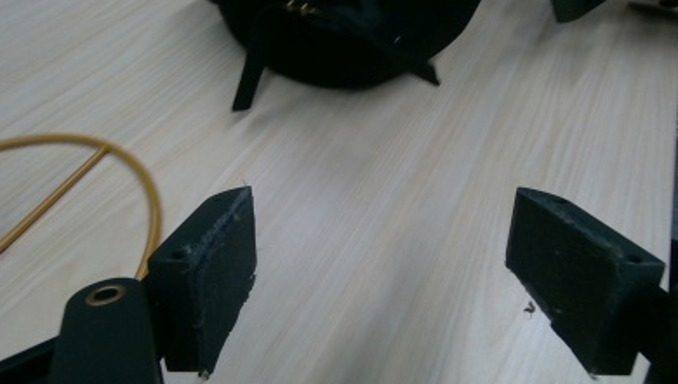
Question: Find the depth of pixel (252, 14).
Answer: 0.234 metres

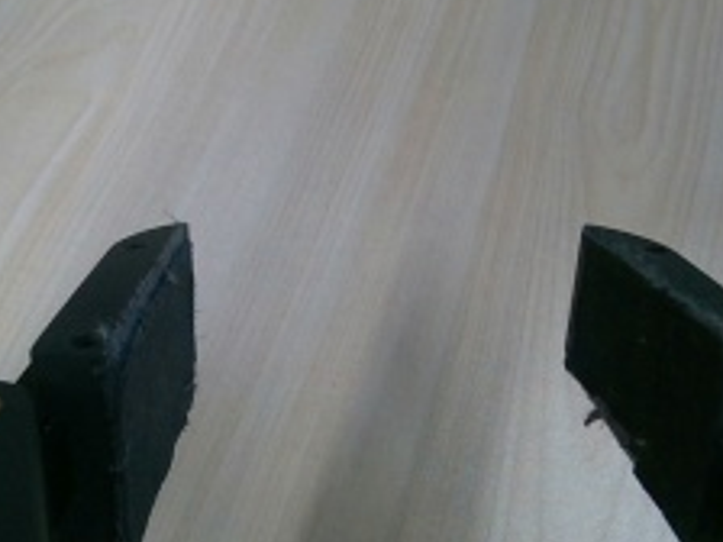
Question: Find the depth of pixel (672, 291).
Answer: 0.083 metres

